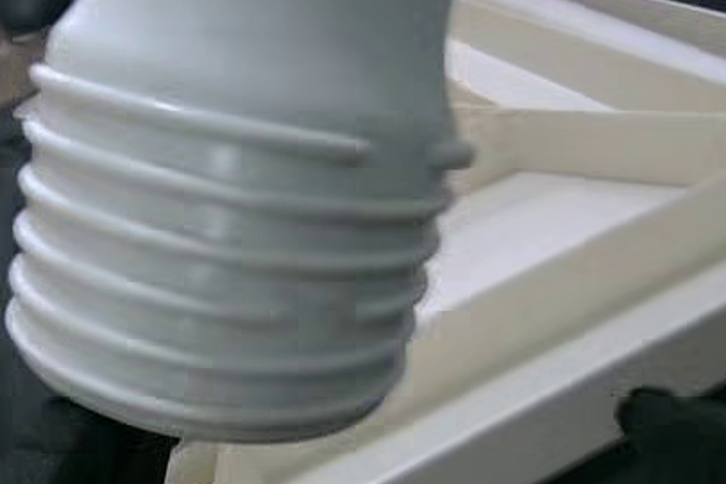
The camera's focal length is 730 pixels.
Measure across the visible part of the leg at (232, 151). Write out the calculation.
True size ~ 4.1 cm
Opposite edges: (26, 132), (450, 172)
Apparent size = sqrt((450 - 26)**2 + (172 - 132)**2) = 426 px
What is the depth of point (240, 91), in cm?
6.3
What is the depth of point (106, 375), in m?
0.069
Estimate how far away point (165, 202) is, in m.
0.063
